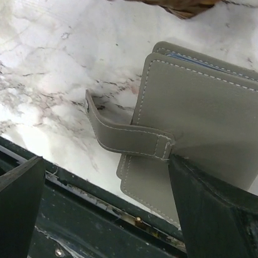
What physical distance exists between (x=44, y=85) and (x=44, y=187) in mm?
108

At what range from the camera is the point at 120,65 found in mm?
161

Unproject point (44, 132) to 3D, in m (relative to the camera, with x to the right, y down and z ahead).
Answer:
(-0.076, 0.003, 0.218)

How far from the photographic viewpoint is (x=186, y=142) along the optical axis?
0.476 ft

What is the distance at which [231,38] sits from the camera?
127 millimetres

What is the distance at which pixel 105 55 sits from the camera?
164 mm

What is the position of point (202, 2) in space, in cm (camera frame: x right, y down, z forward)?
(3.4, -5.8, 11.5)

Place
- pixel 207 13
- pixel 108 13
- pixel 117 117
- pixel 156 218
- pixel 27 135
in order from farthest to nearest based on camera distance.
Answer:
pixel 27 135, pixel 156 218, pixel 117 117, pixel 108 13, pixel 207 13

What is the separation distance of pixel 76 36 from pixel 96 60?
2.2 centimetres

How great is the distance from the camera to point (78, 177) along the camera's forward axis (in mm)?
223

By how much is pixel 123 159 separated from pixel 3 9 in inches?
6.12

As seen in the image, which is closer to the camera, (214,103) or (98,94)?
(214,103)

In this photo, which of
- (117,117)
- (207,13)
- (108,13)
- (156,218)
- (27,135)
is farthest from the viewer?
(27,135)

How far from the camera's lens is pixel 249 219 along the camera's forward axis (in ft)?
0.203

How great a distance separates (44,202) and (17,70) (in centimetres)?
13.8

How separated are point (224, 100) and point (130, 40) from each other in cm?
6.7

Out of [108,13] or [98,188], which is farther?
[98,188]

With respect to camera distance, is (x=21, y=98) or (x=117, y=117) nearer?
(x=117, y=117)

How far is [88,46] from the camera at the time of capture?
0.168 m

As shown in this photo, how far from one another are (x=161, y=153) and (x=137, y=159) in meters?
0.020

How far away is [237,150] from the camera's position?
5.23 inches

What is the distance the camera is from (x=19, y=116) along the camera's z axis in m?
0.228

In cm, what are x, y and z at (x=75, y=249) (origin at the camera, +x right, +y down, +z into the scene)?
(-5.6, 12.5, 25.3)
